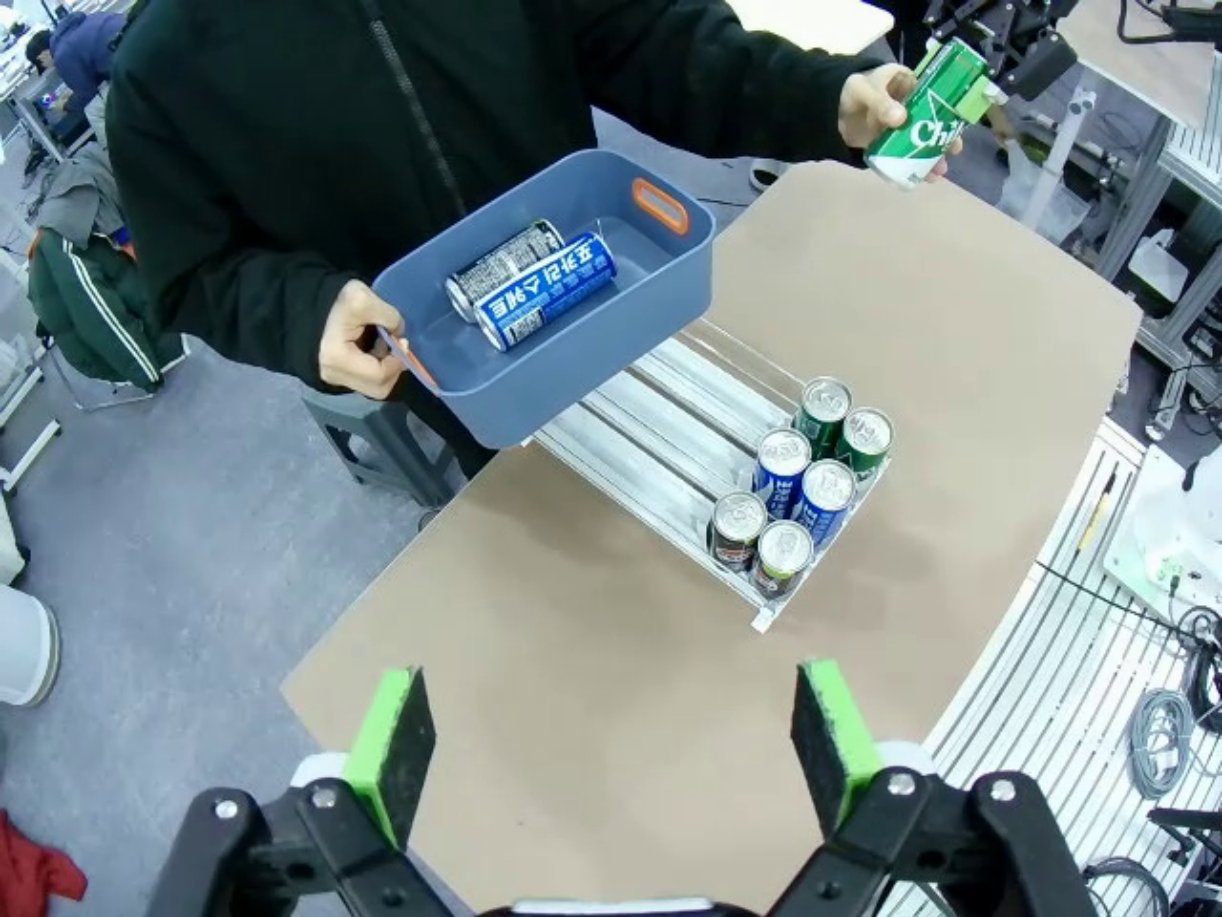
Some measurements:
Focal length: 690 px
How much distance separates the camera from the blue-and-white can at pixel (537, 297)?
Roughly 23.5 inches from the viewpoint.
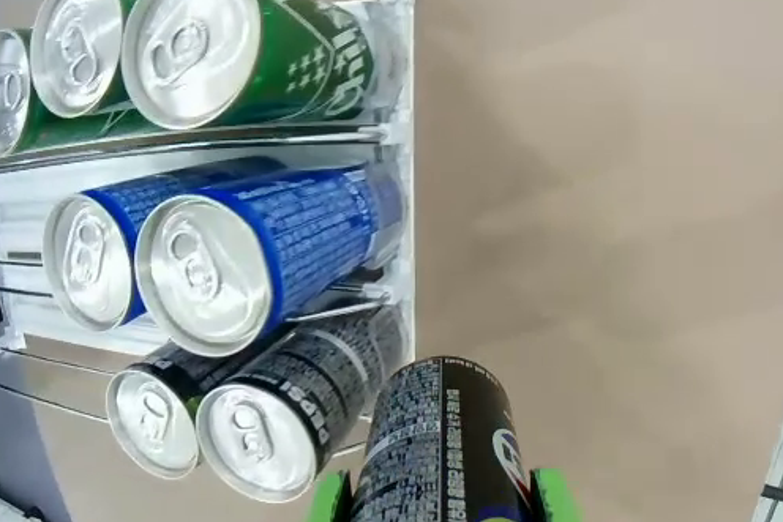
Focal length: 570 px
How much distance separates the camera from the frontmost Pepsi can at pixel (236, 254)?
Roughly 6.3 inches from the viewpoint.
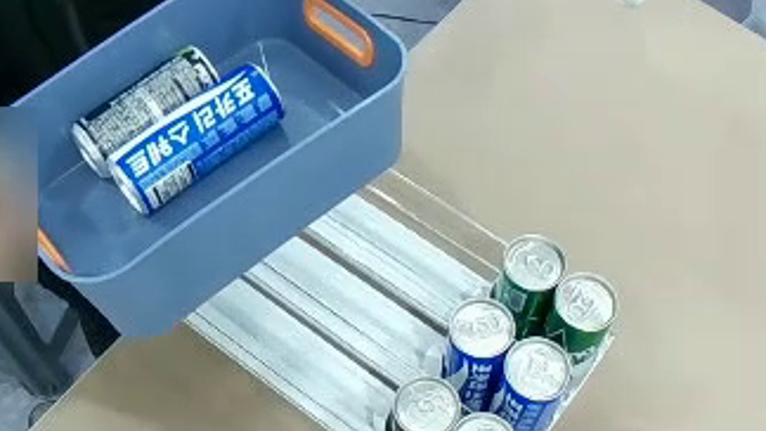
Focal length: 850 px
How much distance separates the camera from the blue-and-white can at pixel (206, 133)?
Roughly 24.1 inches from the viewpoint.
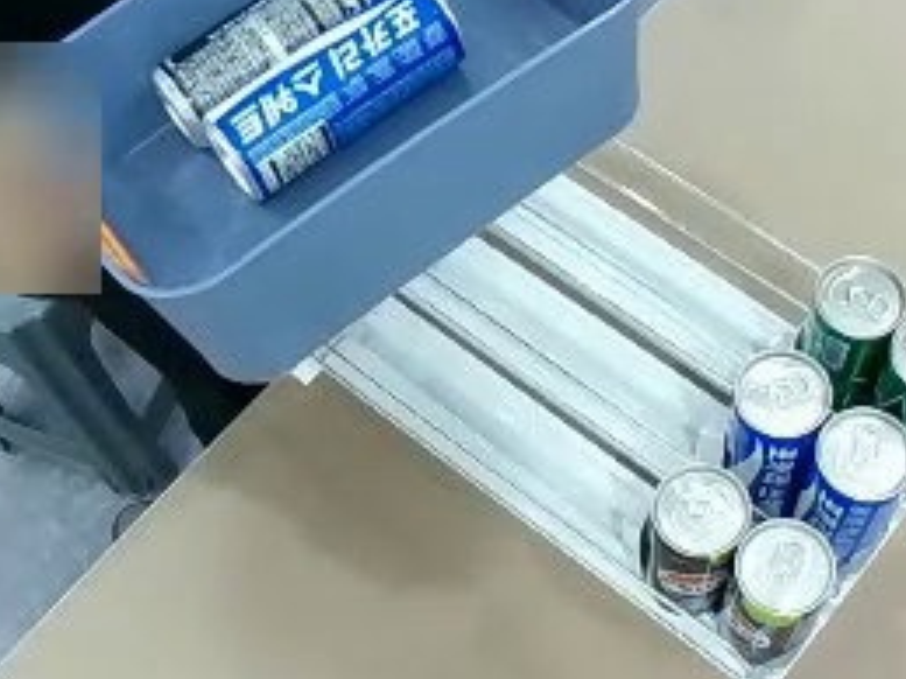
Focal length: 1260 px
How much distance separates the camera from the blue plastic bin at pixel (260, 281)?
Roughly 20.8 inches from the viewpoint.
